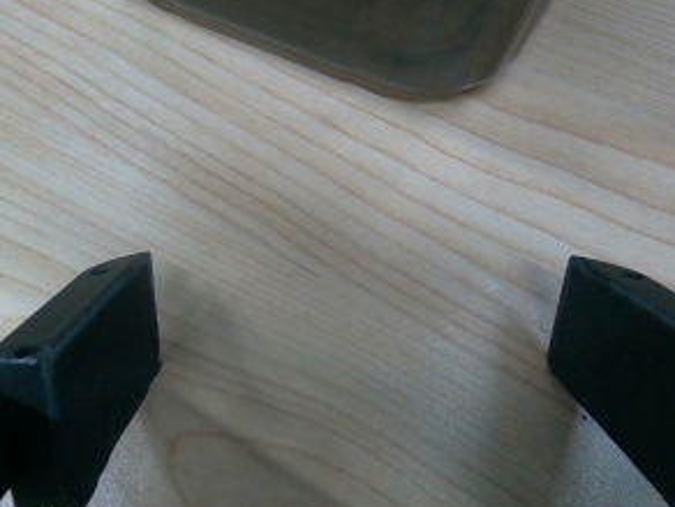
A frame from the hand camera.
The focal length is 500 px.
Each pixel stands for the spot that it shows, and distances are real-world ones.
* **the spot at (657, 234) / the spot at (135, 31) distance:** 5.8 in
* **the spot at (135, 31)/the spot at (463, 241) farther from lens:** the spot at (135, 31)
* **the spot at (195, 373)-the spot at (657, 234) closer to camera:** the spot at (195, 373)
* **camera-nearest of the spot at (574, 116) and the spot at (419, 394):** the spot at (419, 394)
* **estimated 3D distance, the spot at (195, 373) to the spot at (419, 394):** 1.7 in
* **the spot at (655, 353) to the spot at (463, 241) straight line:** 2.0 in
